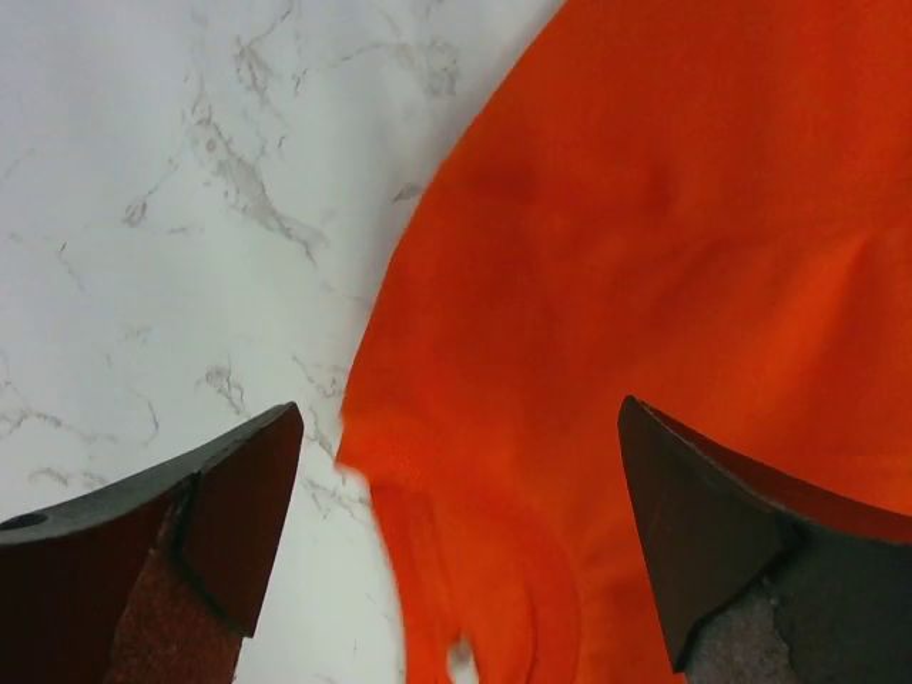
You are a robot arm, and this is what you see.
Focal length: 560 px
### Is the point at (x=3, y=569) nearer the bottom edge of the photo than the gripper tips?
Yes.

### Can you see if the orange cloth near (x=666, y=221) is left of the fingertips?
No.

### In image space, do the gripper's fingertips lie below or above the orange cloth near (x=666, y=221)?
Below.

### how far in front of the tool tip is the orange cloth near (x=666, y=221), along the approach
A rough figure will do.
0.08 m.

